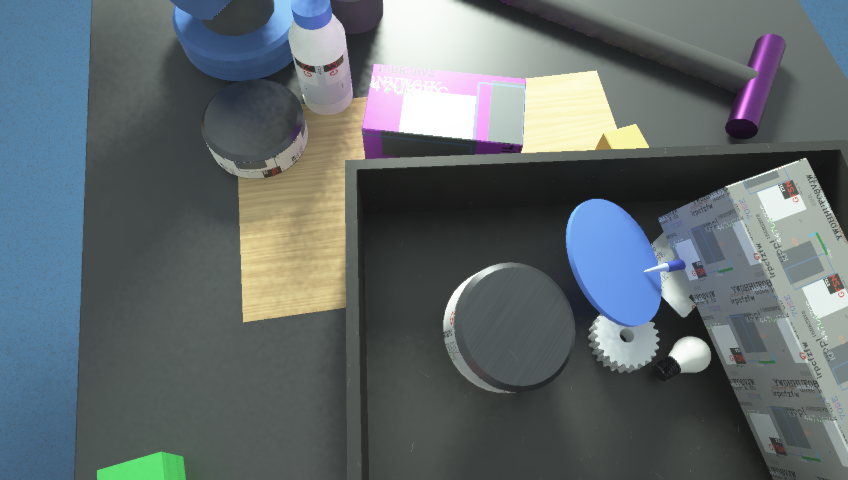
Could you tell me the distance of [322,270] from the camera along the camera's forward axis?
0.47 m

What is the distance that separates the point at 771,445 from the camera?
40.0 centimetres

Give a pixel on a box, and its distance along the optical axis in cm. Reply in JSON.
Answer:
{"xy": [441, 113], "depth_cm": 45.6}

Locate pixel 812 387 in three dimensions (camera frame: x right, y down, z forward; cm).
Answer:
(23.1, 8.8, 34.9)

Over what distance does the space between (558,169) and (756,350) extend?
0.18 m

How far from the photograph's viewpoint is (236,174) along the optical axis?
500mm

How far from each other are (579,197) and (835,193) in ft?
0.62

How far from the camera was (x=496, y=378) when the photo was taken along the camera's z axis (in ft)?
1.22

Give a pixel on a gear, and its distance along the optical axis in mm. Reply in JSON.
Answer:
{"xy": [622, 350], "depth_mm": 432}

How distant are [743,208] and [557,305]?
0.13 meters

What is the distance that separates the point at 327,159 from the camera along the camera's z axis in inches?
20.34

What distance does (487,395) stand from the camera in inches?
17.03

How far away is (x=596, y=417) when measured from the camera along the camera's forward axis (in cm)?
42.8

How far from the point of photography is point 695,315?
1.515 ft

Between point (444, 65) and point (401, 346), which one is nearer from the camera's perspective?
point (401, 346)

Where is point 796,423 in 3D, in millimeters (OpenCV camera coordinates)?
(235, 116, 371)

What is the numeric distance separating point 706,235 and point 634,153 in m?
0.08

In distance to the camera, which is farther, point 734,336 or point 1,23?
point 1,23
